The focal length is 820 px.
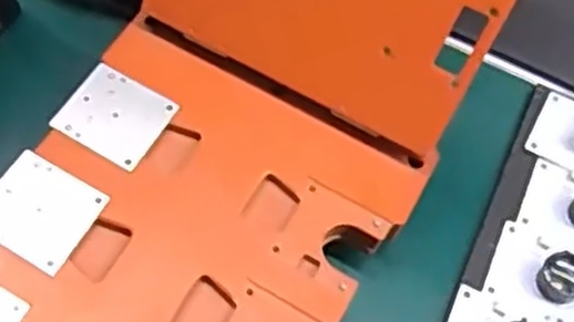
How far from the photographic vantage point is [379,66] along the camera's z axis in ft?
1.28

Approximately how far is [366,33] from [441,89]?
4.3cm

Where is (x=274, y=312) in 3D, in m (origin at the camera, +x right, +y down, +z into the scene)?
(-0.006, 0.066, 0.363)

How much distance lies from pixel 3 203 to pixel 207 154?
98 mm

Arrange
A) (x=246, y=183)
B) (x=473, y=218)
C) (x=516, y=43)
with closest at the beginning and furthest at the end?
(x=246, y=183)
(x=473, y=218)
(x=516, y=43)

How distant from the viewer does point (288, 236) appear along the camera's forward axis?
0.38 metres

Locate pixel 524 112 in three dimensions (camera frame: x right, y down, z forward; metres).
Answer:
(0.131, -0.027, 0.466)

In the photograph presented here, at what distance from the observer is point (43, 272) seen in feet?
1.16

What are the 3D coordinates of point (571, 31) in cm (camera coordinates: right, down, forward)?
(16.7, -7.7, 49.9)

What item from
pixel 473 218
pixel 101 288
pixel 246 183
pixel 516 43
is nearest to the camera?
pixel 101 288

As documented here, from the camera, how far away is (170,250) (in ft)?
1.21

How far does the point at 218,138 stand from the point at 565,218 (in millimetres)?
183

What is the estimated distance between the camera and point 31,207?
1.204 ft

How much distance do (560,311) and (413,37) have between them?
0.15 metres

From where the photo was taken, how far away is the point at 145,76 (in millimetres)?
411

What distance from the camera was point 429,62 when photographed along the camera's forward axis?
0.39 metres

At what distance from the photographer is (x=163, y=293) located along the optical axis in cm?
35.9

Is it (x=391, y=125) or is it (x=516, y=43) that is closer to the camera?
(x=391, y=125)

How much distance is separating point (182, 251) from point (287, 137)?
78 mm

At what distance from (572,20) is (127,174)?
28.7 centimetres

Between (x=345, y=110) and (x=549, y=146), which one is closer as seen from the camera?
(x=345, y=110)

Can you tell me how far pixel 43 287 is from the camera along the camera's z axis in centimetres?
35.1

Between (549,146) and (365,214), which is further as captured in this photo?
(549,146)
